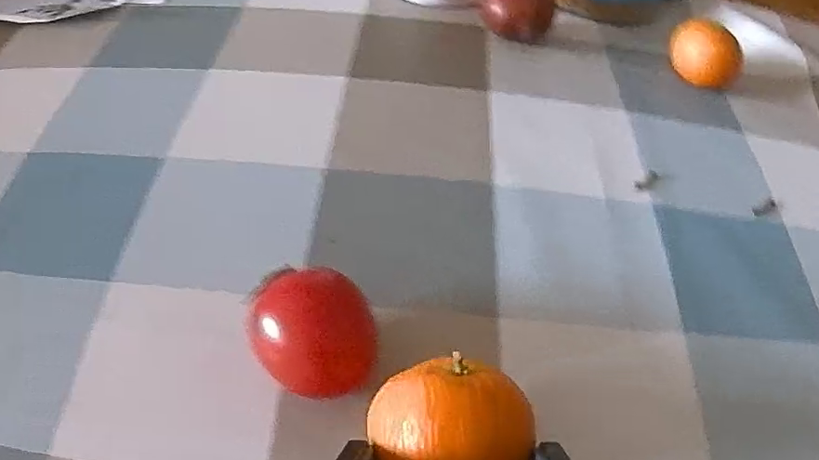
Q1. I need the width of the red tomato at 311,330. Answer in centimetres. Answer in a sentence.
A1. The breadth of the red tomato at 311,330 is about 3.5 centimetres.

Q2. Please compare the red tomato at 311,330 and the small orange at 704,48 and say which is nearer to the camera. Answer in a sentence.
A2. Of the two, the red tomato at 311,330 and the small orange at 704,48, the one nearest the camera is the red tomato.

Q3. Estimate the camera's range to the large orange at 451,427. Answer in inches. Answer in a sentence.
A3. Along the camera's viewing axis, the large orange at 451,427 is 5.3 inches out.

